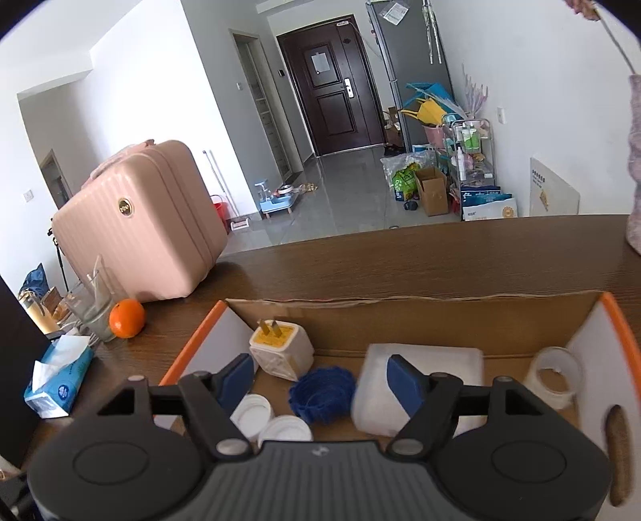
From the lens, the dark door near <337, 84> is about 354.4 centimetres away.
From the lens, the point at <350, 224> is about 221.6 centimetres away.
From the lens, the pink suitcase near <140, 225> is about 34.1 centimetres away.
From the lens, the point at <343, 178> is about 313.0 centimetres away.
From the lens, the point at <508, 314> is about 18.3 centimetres away.
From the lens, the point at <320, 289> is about 35.9 centimetres away.
